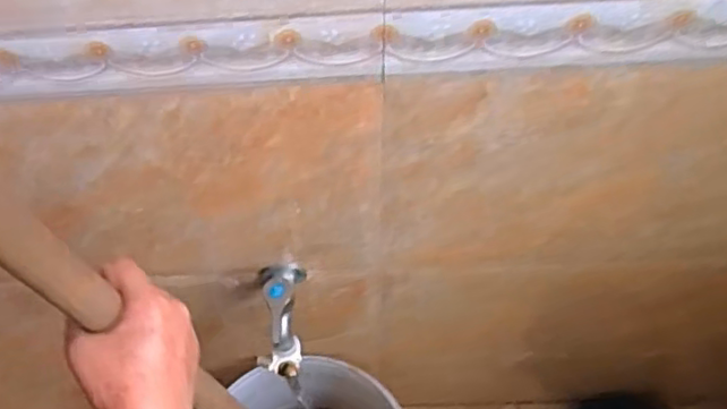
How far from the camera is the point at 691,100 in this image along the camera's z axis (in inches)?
20.32

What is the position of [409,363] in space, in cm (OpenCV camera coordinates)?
(6.6, 22.9, 102.2)

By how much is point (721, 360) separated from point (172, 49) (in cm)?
89.6

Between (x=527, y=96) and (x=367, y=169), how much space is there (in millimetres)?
141

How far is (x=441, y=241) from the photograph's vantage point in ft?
2.266

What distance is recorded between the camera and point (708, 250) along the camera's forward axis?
2.376 ft

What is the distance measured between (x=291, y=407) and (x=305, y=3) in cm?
86.8

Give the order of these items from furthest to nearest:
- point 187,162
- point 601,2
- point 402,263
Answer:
1. point 402,263
2. point 187,162
3. point 601,2

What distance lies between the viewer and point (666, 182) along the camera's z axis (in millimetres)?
614

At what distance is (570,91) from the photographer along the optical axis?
50.3 centimetres

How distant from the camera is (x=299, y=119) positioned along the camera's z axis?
52.1 cm

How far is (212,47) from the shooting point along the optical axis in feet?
1.470

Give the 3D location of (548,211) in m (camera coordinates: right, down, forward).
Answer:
(0.167, 0.006, 0.649)

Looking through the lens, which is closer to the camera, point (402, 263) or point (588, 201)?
point (588, 201)

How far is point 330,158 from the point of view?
564 mm

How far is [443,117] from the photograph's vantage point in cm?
52.3

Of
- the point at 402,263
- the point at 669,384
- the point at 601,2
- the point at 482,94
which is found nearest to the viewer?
the point at 601,2

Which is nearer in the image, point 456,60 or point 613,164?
point 456,60

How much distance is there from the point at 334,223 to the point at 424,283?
0.541 ft

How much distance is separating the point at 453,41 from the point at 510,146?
0.438 feet

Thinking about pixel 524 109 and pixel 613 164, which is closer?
pixel 524 109

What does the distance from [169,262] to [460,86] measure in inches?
14.31

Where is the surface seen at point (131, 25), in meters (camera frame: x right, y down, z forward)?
(-0.141, -0.109, 0.429)
